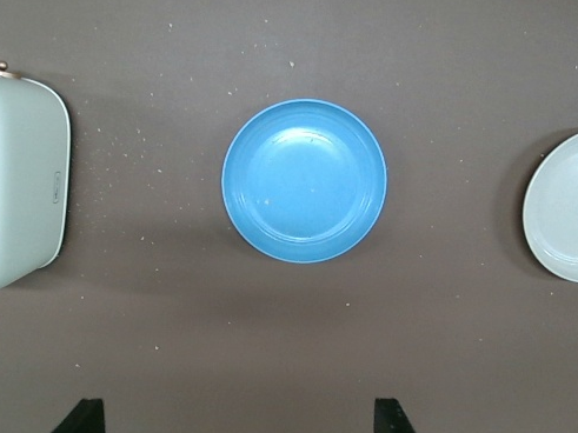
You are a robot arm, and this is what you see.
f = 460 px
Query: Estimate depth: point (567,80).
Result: 57.1 cm
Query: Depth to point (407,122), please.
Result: 57.2 cm
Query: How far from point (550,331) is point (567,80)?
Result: 32.9 cm
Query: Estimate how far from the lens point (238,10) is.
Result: 53.8 cm
